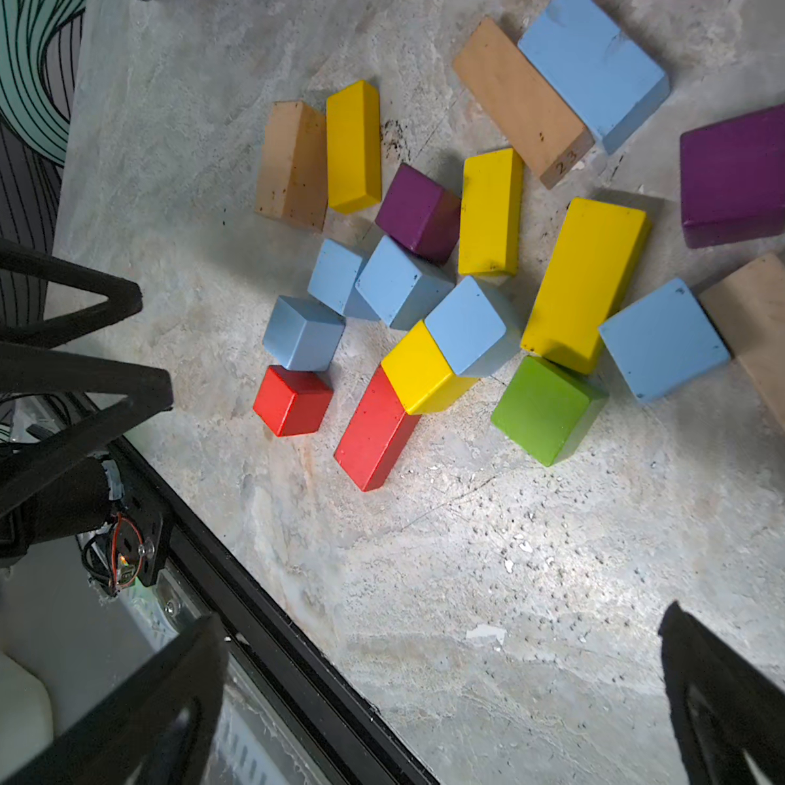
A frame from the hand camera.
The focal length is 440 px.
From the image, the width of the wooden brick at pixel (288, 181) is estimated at 3.7cm.
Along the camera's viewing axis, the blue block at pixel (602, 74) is 17.1cm out.
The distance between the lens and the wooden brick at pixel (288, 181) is 24.7cm.
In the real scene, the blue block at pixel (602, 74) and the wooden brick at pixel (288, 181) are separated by 16.5cm, point to point.
